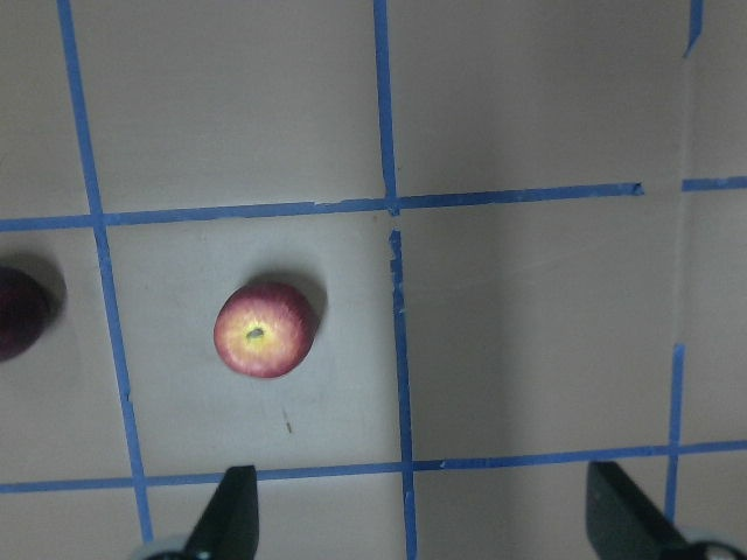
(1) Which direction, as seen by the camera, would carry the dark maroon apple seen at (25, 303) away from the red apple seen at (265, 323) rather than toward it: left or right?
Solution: left
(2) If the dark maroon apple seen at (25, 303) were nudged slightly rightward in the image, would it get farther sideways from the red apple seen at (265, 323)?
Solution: no
